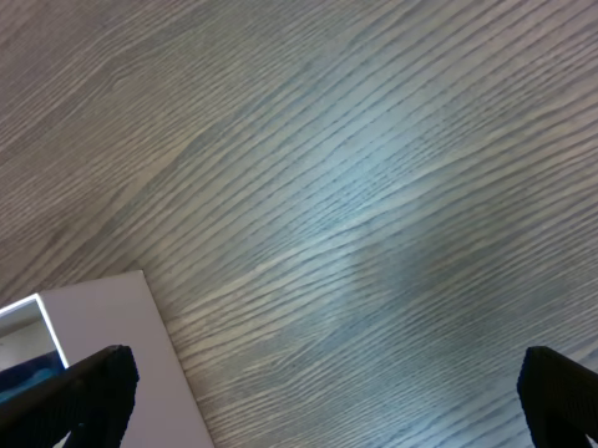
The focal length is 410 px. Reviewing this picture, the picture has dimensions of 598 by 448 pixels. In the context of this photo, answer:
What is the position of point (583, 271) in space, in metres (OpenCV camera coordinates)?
(0.202, 0.034, 0.274)

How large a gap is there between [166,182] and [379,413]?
257 mm

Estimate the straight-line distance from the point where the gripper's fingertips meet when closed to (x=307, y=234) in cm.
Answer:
22.9

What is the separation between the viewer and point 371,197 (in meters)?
0.309

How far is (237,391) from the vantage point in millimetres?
340

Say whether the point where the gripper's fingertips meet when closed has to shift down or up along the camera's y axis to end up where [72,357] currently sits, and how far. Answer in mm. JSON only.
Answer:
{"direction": "down", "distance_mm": 49}

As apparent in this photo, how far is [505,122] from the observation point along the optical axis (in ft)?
0.932

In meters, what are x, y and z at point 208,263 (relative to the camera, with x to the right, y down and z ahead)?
(-0.075, 0.033, 0.343)

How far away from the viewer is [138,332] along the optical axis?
1.056 feet

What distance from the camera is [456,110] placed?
29.2cm

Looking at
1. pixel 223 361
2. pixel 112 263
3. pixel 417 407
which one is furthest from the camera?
pixel 112 263

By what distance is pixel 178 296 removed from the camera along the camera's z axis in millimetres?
350

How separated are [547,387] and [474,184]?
233 mm

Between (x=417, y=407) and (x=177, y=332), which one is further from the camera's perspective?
(x=177, y=332)

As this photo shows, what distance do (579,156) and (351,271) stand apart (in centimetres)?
18.3

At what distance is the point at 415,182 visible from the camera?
30.1 cm

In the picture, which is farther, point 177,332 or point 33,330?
point 33,330

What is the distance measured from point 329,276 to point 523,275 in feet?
0.470

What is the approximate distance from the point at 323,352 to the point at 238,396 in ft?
0.272

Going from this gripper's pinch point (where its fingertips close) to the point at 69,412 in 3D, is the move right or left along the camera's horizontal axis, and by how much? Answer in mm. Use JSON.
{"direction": "left", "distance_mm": 47}

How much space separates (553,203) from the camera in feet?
0.910

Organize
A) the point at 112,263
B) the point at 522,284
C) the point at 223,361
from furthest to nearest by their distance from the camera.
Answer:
the point at 112,263
the point at 223,361
the point at 522,284

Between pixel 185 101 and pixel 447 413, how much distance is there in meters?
0.326

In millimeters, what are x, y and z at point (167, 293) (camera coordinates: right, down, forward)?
(-112, 59, 353)

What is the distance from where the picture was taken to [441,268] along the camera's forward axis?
0.297 meters

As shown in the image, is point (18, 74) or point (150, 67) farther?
point (18, 74)

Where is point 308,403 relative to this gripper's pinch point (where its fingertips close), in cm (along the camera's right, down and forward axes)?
(0.3, 11.0, 23.0)
